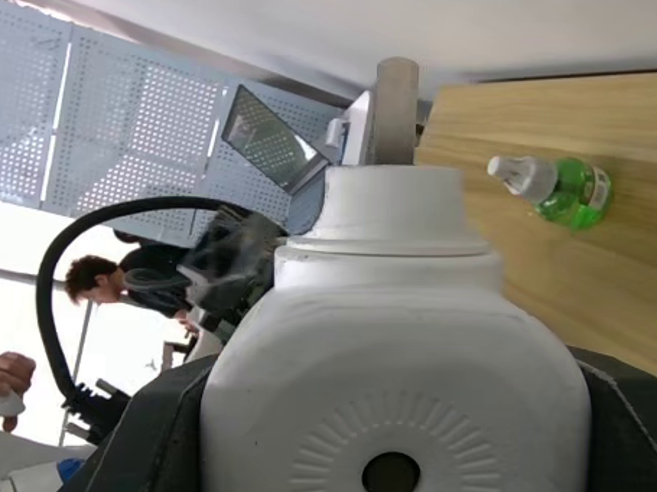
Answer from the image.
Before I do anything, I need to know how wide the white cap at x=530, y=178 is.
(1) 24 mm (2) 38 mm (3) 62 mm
1
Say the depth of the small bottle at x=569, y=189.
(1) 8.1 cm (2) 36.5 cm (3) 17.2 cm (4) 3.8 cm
2
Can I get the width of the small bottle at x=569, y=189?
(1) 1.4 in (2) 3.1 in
1
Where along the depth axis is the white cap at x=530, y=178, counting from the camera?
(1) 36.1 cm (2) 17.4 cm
1
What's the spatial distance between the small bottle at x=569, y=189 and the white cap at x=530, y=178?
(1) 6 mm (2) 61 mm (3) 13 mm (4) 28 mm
4
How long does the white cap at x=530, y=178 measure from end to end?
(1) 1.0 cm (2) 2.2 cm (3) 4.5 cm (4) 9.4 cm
3
